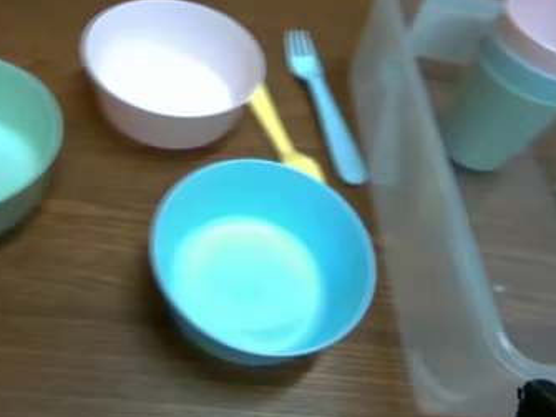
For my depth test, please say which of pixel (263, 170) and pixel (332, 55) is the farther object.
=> pixel (332, 55)
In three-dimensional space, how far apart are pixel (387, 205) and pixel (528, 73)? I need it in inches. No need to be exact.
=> approximately 5 in
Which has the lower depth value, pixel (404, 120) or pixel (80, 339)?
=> pixel (80, 339)
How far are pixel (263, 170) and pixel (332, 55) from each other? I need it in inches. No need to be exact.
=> approximately 8 in
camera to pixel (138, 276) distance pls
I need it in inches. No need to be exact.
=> approximately 12 in
